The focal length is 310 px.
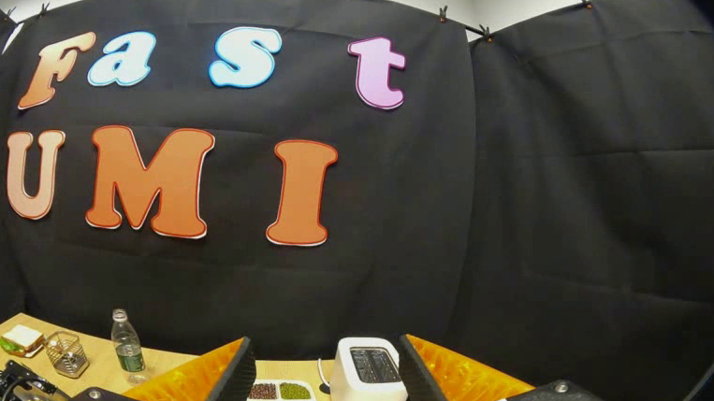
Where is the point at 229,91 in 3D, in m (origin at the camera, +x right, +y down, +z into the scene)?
(-0.294, -0.299, 0.623)

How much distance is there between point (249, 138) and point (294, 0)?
0.52 meters

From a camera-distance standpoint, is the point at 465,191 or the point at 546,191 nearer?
the point at 546,191

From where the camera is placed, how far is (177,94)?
22.79 inches

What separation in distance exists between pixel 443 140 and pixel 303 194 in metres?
0.46

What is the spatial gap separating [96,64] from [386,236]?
3.231ft

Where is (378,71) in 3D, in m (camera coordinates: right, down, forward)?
(0.068, -0.406, 0.764)

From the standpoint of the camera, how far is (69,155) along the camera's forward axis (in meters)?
0.47

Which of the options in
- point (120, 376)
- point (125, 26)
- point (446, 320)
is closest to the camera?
point (120, 376)

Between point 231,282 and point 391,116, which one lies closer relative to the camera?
point 231,282

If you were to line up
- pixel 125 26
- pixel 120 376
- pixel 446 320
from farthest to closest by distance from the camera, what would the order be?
pixel 446 320, pixel 125 26, pixel 120 376

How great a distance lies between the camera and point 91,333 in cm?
52.4

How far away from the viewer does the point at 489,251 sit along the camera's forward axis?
0.85 m

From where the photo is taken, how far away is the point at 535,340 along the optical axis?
2.046 ft

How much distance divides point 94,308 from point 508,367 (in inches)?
46.68

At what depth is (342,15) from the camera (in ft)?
2.42

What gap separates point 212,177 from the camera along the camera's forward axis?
628 mm

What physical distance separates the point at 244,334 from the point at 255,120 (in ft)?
2.04

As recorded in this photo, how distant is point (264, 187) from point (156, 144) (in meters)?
0.29

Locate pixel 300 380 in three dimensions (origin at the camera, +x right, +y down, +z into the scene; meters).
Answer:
(-0.112, 0.451, 0.542)

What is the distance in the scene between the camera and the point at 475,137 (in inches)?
36.67

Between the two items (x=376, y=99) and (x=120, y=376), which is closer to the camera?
(x=120, y=376)

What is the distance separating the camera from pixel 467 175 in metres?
0.90
